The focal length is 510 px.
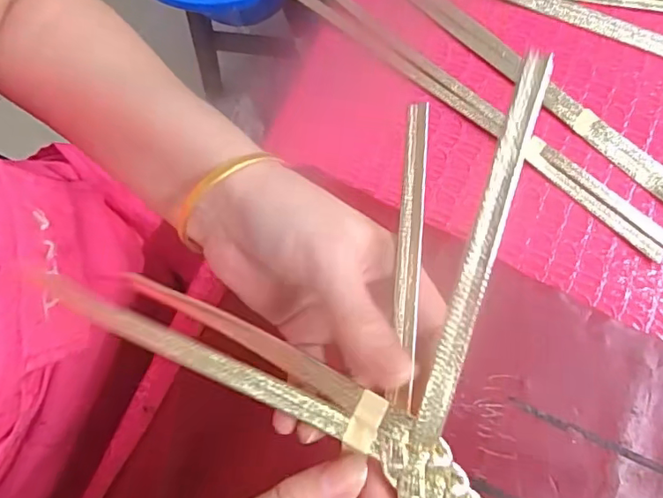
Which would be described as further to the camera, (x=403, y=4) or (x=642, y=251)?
(x=403, y=4)

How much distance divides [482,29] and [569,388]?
0.245 m

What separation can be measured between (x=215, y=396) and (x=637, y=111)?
326mm

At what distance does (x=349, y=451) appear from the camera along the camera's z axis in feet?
0.608

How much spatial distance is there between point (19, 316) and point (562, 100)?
333mm

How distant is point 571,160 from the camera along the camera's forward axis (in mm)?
317

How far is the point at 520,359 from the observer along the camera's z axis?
0.914ft

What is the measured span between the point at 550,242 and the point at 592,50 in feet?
0.484

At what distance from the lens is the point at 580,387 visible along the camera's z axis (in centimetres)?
27.2

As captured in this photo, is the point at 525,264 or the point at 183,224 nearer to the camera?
the point at 183,224

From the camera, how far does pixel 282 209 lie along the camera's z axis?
0.190 m

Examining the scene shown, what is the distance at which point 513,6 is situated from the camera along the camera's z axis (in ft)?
1.126

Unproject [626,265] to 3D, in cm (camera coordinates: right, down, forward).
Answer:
(18.4, 1.0, 30.1)

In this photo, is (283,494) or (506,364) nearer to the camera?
(283,494)

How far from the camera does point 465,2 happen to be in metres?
0.349

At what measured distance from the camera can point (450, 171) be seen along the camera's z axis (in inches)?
12.82

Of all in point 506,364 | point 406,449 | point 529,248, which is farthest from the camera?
point 529,248

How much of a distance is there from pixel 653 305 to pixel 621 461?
94 mm

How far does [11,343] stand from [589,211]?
0.320m

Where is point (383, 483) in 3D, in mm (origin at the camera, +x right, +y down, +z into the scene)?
(19, 80, 184)

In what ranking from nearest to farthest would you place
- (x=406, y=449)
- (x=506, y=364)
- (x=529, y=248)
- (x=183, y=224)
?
(x=406, y=449) < (x=183, y=224) < (x=506, y=364) < (x=529, y=248)

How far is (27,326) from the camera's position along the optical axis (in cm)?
26.7

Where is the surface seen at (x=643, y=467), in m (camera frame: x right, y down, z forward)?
(0.163, 0.113, 0.261)
